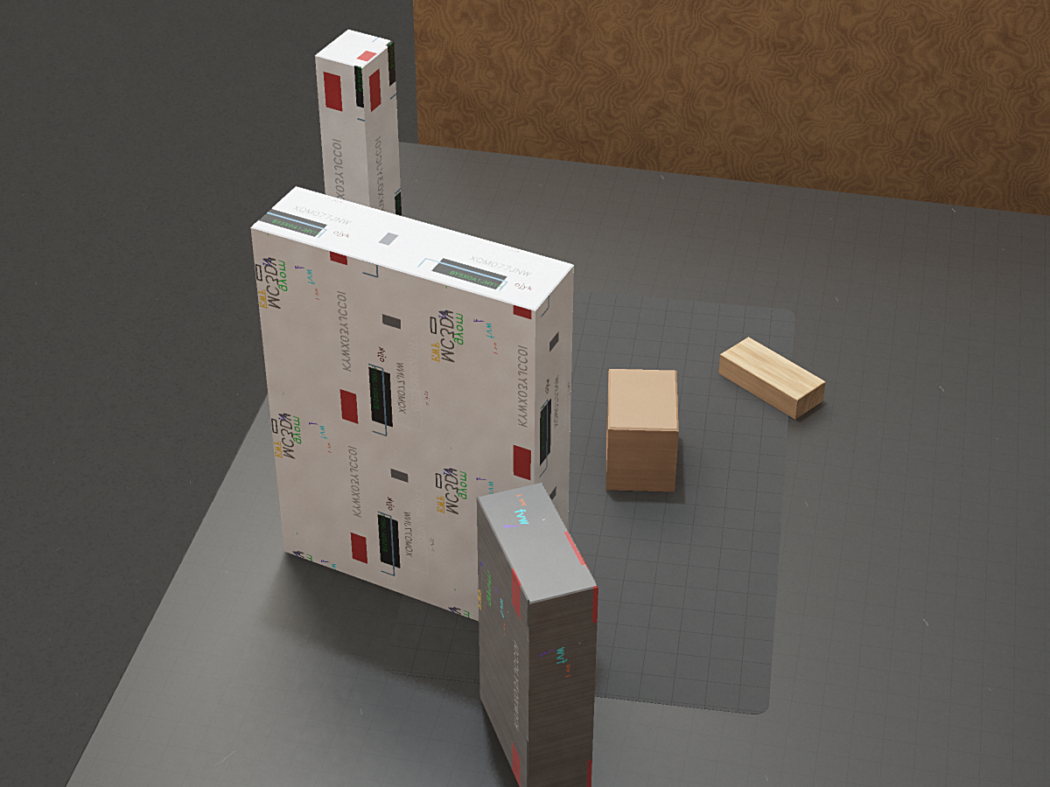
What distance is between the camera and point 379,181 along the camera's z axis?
4.883ft

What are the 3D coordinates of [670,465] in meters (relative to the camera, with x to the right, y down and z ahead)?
(0.102, 0.050, 1.333)

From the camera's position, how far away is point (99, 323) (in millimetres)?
2531

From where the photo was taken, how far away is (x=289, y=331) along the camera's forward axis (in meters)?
1.17

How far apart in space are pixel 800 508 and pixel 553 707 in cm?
32.5

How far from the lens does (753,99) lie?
68.82 inches

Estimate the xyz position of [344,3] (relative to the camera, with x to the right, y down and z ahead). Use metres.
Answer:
(-0.309, -0.668, 3.257)

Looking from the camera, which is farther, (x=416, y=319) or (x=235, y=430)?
(x=235, y=430)

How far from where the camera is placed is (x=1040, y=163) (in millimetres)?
1727

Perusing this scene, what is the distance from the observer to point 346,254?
3.651 ft

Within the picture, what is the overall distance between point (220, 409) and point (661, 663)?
4.165 ft

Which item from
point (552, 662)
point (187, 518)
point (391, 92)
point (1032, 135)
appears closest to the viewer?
point (552, 662)

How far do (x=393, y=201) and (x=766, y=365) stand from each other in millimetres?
327

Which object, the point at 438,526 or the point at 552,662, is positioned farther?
the point at 438,526

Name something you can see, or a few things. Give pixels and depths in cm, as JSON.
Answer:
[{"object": "block", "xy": [772, 378], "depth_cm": 142.1}]

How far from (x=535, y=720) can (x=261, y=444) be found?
0.40m

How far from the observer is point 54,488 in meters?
2.27

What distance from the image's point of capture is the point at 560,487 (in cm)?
119.7
